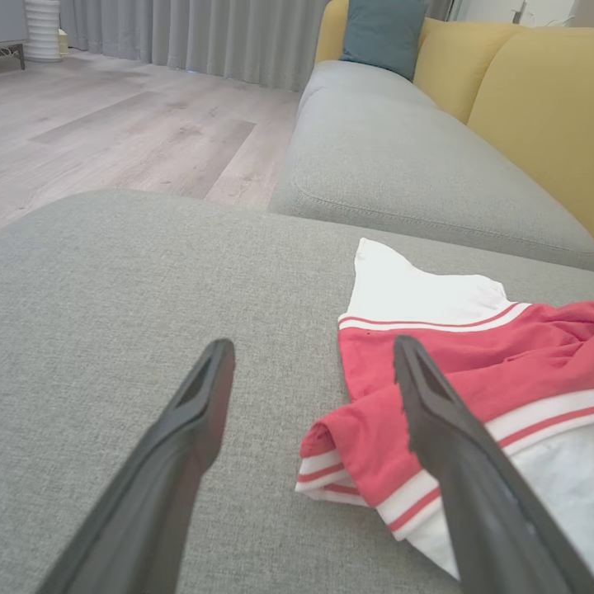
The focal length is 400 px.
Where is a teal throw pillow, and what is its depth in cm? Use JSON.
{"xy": [383, 27], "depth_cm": 228.8}
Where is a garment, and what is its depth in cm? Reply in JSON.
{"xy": [581, 376], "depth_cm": 20.9}
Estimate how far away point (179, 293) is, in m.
0.285
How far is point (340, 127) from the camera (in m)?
0.885
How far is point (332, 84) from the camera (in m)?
1.474
